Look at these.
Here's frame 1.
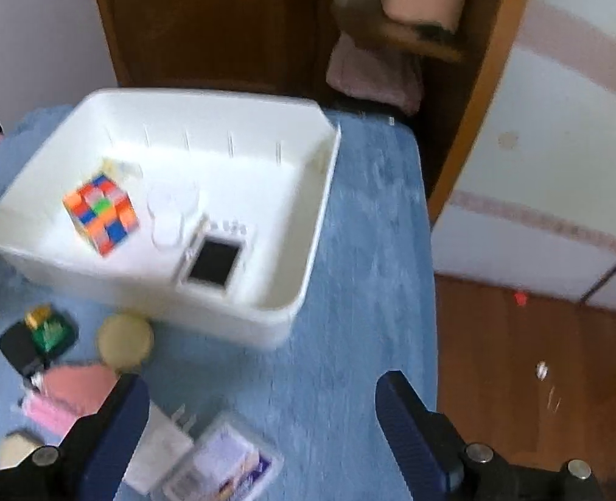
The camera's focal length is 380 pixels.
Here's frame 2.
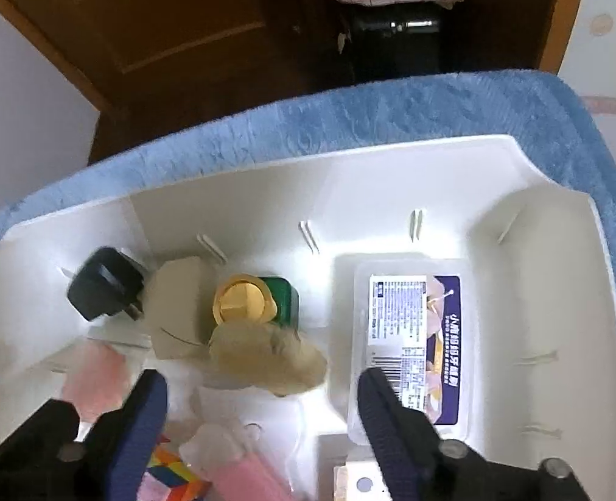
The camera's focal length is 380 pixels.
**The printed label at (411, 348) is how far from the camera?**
15.9 cm

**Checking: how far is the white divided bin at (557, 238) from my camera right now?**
13.8 cm

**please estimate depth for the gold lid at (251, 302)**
17.3 cm

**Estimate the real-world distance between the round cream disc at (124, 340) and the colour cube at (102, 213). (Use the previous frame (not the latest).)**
11.9 cm

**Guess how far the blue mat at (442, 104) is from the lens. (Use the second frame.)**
23.6 cm

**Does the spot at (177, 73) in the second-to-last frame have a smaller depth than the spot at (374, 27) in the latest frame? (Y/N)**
N

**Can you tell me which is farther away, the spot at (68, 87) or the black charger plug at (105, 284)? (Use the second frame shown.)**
The spot at (68, 87)

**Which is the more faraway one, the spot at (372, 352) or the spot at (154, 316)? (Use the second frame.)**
The spot at (154, 316)

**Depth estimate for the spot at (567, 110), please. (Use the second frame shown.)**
21.7 cm

